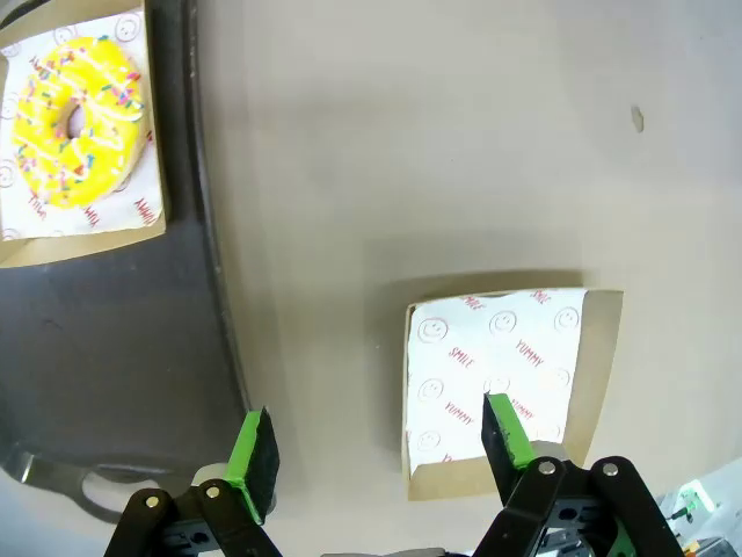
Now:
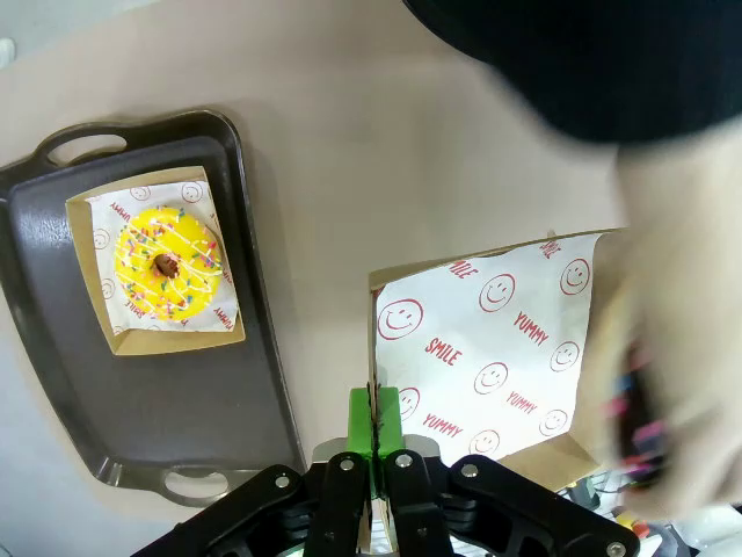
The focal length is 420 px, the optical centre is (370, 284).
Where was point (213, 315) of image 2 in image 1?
[133, 208]
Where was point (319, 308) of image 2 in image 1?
[294, 200]
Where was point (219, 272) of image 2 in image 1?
[137, 117]
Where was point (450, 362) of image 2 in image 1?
moved
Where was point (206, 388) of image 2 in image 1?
[125, 338]
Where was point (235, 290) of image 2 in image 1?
[168, 169]
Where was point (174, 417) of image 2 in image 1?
[86, 385]
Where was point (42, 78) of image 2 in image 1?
out of view
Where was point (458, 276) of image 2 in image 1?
moved
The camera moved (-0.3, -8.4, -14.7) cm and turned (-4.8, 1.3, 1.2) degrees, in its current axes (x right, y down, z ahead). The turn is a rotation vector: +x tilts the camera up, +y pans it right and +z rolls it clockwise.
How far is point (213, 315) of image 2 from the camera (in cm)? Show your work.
Same point in image 1: (133, 208)
Lens distortion: too large to triangulate
Depth by eye ≈ 34.8 cm
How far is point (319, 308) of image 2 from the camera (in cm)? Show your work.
Same point in image 1: (294, 200)
Lens distortion: small
With the camera's turn undone = (294, 200) rotated by (4.8, -1.3, -1.2) degrees = (280, 164)
Parallax in y = 164 − 308 = -144 px
Pixels from centre = 164 − 284 = -120 px
Depth = (focal length × move down − pixels from centre × move ahead) / parallax = (420 × (-8.4) − (-120) × (-14.7)) / (-144) = (-3528 − 1764) / (-144) = -5292 / (-144) = 36.8 cm
